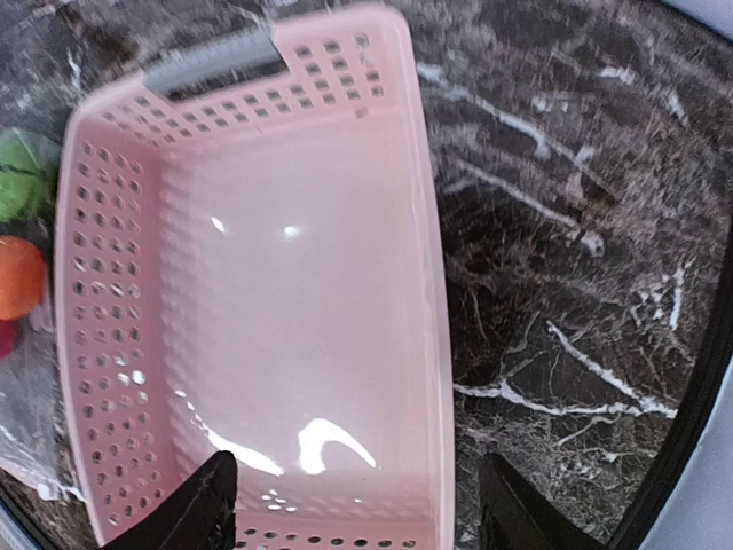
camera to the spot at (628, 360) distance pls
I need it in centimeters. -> 19 centimeters.
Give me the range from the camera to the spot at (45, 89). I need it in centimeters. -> 30 centimeters, roughly.
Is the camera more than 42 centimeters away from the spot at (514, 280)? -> No.
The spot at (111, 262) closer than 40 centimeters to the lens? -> Yes.
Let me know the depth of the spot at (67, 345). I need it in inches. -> 7 inches, roughly.
